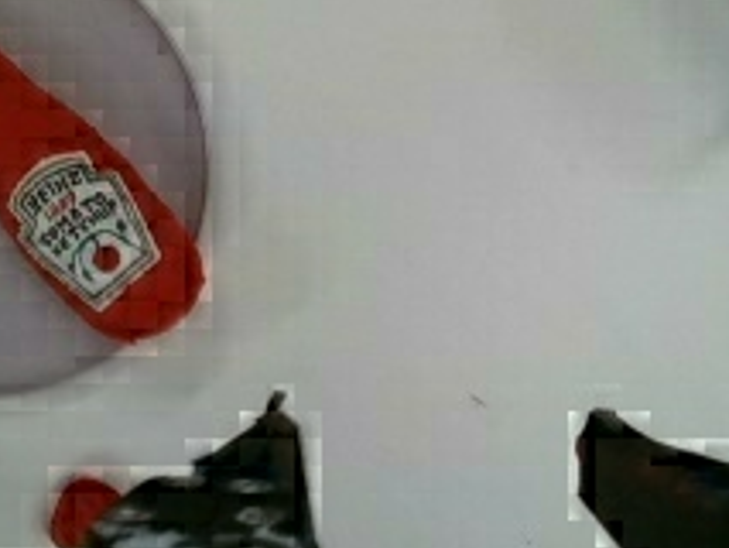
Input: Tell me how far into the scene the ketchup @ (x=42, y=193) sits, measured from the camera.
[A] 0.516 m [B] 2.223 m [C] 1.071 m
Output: A
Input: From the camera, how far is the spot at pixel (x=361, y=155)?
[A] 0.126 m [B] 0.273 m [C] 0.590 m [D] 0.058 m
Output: C
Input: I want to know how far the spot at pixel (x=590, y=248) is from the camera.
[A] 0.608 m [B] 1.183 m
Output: A
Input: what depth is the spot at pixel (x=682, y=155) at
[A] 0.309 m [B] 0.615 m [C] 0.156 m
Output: B
